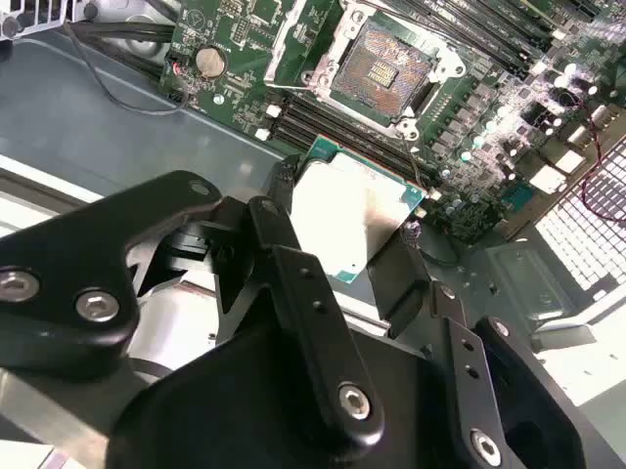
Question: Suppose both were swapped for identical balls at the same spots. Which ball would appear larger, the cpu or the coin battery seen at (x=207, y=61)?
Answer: the cpu

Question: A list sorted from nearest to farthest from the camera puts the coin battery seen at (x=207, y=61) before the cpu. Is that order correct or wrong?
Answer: wrong

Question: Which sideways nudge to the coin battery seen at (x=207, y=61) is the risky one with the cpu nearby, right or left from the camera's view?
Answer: right

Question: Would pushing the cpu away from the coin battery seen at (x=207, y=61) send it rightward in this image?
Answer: yes

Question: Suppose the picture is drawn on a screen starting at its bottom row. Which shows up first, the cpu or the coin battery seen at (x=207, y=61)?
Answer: the cpu

